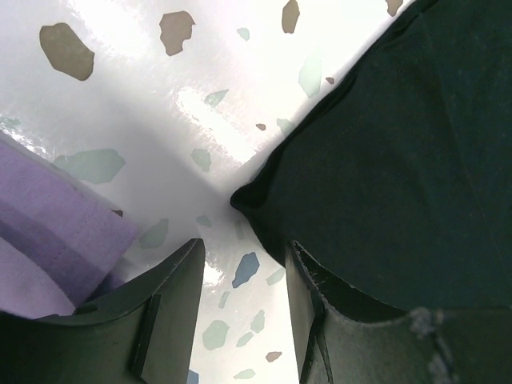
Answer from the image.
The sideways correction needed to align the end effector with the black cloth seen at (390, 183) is 8.6 cm to the right.
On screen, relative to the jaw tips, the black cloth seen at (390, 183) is higher.
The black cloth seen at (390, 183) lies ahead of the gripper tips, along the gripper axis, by 4.8 cm.
